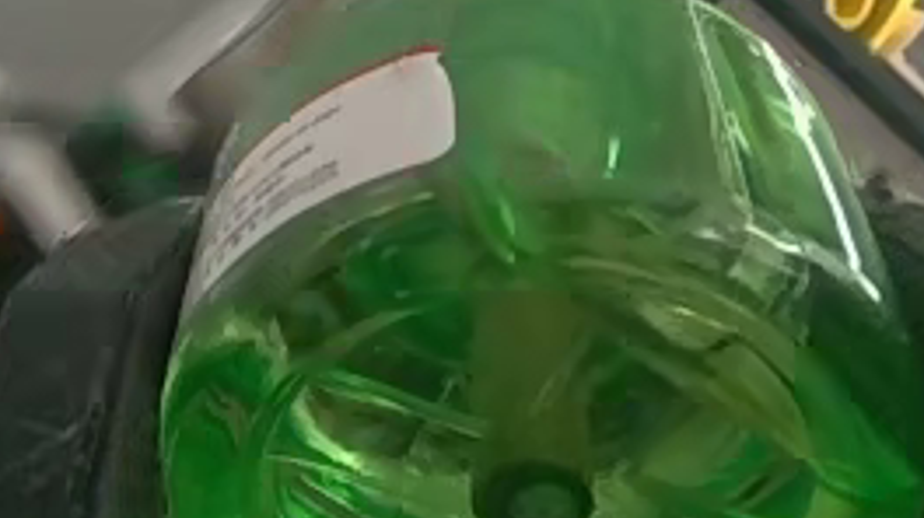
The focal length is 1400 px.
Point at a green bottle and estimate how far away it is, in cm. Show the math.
Location: (547, 418)
Opposite edges: (166, 470), (870, 235)
Span in the image = sqrt((870 - 166)^2 + (470 - 235)^2) = 742 px
True span: about 4.1 cm
Distance = focal length * true span / span in the image = 1400 * 4.1 / 742 = 7.7 cm
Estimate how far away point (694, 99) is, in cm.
8.1
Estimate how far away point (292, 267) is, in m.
0.073
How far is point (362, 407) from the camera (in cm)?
7.8
